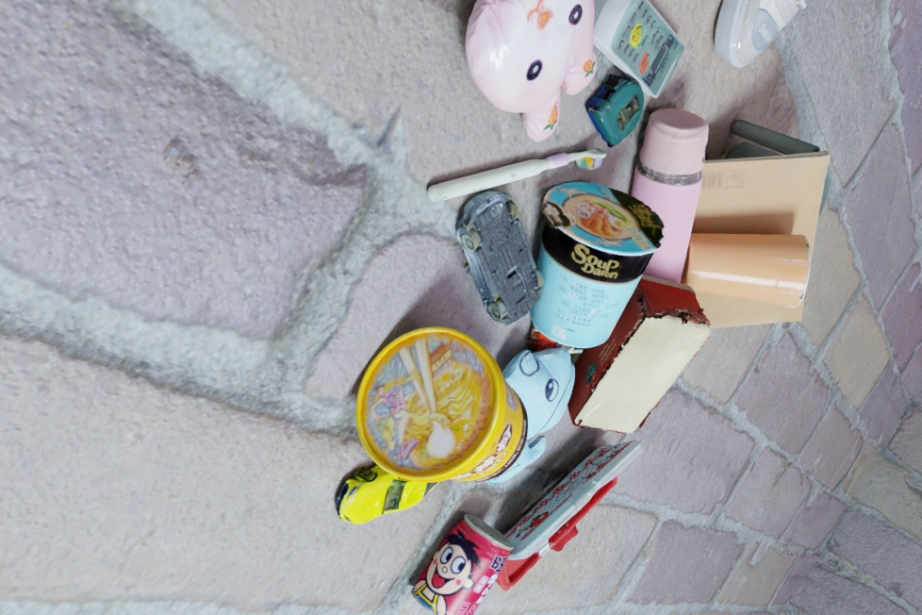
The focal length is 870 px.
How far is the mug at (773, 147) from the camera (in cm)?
96.9
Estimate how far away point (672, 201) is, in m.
0.829
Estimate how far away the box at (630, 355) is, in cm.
86.9
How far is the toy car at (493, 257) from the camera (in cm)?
71.4
